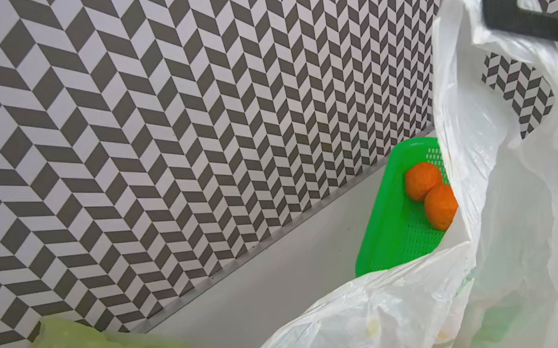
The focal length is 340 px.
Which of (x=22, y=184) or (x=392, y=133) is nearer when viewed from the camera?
(x=22, y=184)

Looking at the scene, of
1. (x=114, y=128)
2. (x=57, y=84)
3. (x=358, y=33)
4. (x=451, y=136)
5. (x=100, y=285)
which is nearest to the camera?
(x=451, y=136)

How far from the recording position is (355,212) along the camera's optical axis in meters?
0.650

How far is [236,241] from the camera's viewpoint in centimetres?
63.3

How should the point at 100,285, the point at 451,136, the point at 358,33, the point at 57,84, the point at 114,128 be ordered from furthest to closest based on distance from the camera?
the point at 358,33, the point at 100,285, the point at 114,128, the point at 57,84, the point at 451,136

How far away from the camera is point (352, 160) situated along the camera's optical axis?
72.4 cm

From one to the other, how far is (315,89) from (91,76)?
300 mm

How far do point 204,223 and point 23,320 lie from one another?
0.718ft

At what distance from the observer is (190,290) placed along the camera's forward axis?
23.91 inches

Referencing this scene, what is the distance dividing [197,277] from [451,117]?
0.531 meters

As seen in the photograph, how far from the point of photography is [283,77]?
0.561 meters

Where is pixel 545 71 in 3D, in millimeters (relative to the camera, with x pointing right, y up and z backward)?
(132, 51, -147)

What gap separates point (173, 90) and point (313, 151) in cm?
25.4

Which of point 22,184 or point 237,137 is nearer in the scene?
point 22,184

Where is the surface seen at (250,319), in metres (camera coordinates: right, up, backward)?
(-0.039, -0.208, -0.531)

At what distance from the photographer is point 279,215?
66.6 cm

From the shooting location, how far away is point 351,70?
0.631 meters

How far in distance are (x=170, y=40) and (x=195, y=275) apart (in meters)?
0.334

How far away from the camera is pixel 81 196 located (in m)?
0.481

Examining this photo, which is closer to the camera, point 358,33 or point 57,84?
point 57,84

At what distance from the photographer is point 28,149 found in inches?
17.34

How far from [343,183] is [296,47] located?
28.7 centimetres

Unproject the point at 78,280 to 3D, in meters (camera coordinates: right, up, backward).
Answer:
(-0.239, -0.131, -0.516)
